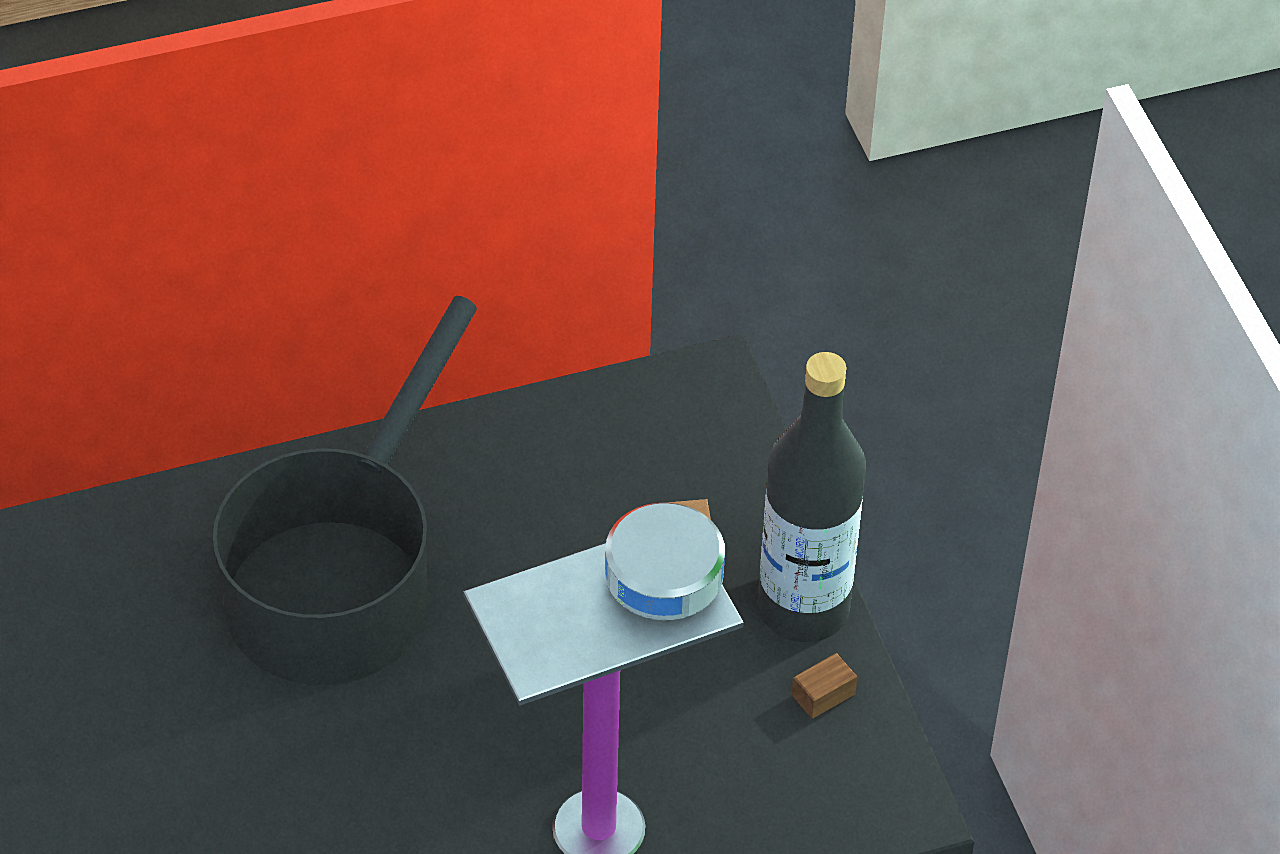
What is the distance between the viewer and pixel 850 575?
9.152 ft

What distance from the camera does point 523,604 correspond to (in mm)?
2479

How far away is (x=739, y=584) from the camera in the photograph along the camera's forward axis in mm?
2863

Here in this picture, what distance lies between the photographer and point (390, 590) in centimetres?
273.4

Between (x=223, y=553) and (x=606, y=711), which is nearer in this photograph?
(x=606, y=711)

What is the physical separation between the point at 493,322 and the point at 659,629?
3.021ft

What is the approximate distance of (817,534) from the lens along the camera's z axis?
2716 mm

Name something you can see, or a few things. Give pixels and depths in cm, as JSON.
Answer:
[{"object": "block", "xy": [824, 685], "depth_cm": 276.7}, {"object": "bottle", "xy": [812, 513], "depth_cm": 269.5}]

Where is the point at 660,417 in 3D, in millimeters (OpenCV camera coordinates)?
(18, -8, 2973)

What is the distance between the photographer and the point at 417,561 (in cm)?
275.2

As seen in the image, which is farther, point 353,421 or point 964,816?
point 964,816

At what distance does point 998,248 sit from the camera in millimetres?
4209

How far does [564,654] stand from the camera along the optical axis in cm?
245.2

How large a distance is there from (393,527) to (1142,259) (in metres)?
0.68

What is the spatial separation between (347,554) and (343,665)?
0.423 feet

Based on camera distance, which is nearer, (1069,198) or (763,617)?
(763,617)

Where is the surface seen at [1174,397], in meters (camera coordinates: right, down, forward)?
(0.457, -0.025, 2.974)

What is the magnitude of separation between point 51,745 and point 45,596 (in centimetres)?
14.7
